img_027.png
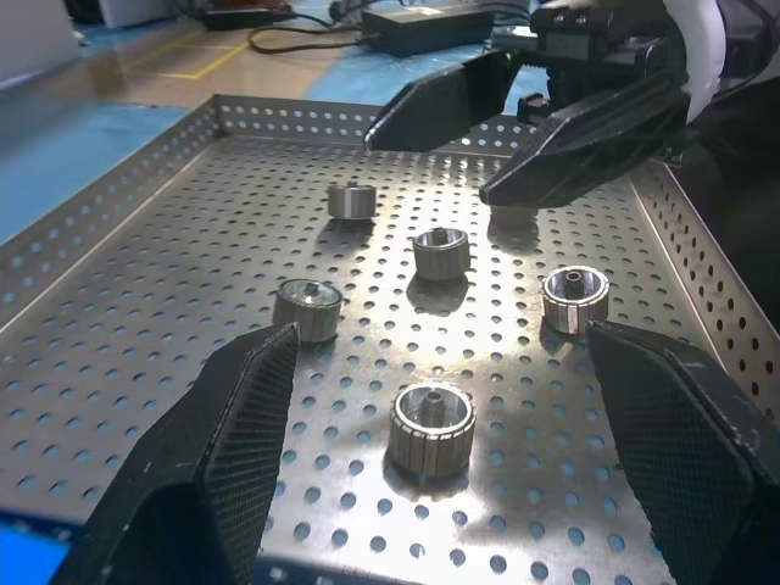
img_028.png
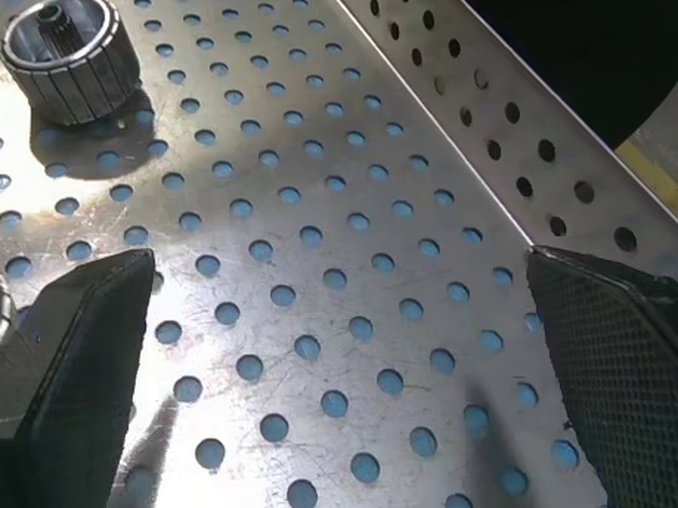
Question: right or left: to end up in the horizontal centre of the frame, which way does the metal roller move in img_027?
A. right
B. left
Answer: B.

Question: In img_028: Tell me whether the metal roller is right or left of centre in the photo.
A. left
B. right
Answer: A.

